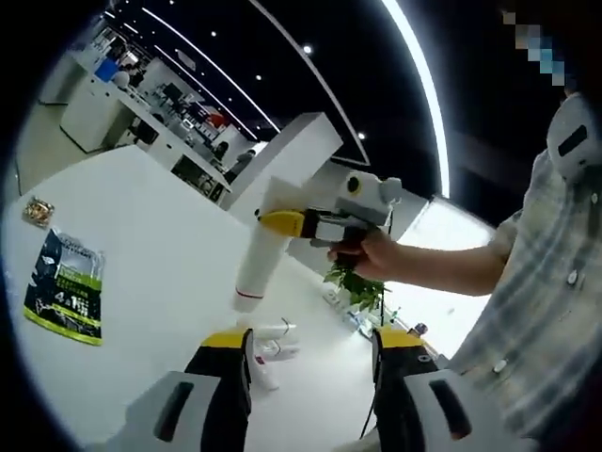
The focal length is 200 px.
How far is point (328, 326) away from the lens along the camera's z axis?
2.371 ft

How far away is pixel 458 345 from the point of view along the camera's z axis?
1.546 meters

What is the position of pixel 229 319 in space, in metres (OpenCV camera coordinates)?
(-0.155, 0.156, 0.340)

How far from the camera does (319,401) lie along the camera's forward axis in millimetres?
282

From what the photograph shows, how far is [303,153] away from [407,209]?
5.768 feet

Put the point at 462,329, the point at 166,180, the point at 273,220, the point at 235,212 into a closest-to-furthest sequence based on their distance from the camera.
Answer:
the point at 273,220
the point at 166,180
the point at 462,329
the point at 235,212

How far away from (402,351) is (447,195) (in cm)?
273.0

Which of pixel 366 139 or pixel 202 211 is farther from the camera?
pixel 366 139

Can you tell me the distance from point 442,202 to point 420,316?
164.5 centimetres

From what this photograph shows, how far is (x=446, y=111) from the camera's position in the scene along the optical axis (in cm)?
133.4

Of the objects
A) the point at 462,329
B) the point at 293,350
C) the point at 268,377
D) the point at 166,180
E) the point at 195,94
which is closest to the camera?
the point at 268,377

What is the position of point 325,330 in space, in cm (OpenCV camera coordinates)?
(5.8, 33.2, 67.0)

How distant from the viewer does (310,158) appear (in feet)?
9.477

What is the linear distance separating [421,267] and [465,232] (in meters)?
2.667

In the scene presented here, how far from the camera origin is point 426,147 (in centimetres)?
206.0

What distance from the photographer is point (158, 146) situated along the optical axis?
145.0 centimetres

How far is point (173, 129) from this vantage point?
2321 mm

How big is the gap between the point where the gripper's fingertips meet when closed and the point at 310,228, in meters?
0.119

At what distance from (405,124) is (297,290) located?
7.857ft

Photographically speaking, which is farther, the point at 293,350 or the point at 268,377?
the point at 293,350

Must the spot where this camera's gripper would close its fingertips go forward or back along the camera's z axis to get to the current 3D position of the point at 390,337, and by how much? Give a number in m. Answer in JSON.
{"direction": "back", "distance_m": 0.039}

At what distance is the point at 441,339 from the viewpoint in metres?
1.693

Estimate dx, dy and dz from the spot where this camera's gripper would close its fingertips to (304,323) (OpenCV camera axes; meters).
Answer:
(-0.015, 0.217, 0.465)

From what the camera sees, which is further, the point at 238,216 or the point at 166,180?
the point at 238,216

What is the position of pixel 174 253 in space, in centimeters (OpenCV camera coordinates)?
(-29.5, 3.3, 36.0)

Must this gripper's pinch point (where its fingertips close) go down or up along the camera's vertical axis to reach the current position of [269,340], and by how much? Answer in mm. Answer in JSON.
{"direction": "down", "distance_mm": 157}

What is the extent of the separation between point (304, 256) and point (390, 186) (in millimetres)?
2960
